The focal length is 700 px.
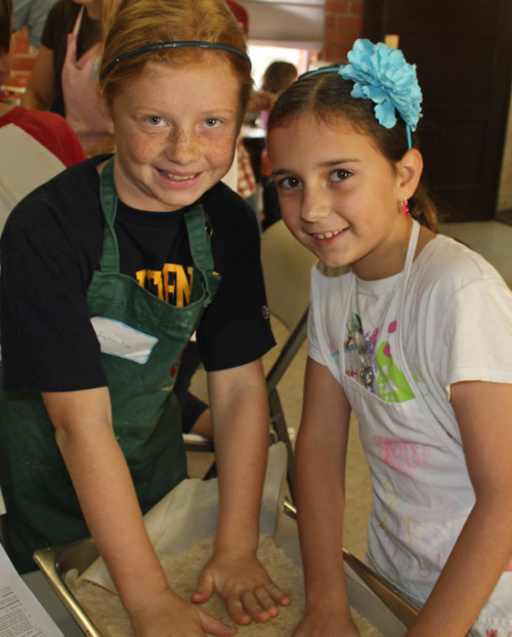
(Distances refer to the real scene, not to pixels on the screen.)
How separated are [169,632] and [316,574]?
0.18 metres

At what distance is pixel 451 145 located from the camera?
5.00 m

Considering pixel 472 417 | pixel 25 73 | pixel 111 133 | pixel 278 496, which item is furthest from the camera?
pixel 25 73

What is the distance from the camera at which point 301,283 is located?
1.72m

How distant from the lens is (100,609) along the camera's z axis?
81 cm

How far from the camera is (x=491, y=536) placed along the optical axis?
0.72m

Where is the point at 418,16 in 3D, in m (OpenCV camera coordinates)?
(1.08, -2.00, 4.64)

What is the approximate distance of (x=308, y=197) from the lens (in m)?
0.86

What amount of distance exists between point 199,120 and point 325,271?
0.31 m

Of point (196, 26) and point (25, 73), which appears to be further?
point (25, 73)

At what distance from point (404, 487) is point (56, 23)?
181cm

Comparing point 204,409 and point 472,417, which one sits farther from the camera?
point 204,409

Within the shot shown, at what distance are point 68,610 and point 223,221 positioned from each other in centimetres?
54

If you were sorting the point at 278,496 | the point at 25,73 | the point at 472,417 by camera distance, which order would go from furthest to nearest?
the point at 25,73 → the point at 278,496 → the point at 472,417

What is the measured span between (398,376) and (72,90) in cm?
144

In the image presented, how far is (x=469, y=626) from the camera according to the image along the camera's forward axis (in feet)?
2.34

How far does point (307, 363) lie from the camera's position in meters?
1.03

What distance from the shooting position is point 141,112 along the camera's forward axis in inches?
32.4

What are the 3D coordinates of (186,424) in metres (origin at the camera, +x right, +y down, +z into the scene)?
(-0.20, 0.31, 2.07)

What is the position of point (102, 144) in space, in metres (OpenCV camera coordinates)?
(-0.37, -0.42, 1.70)

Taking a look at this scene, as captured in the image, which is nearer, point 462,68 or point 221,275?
point 221,275

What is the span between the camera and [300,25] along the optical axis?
16.0 feet

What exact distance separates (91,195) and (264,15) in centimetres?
438
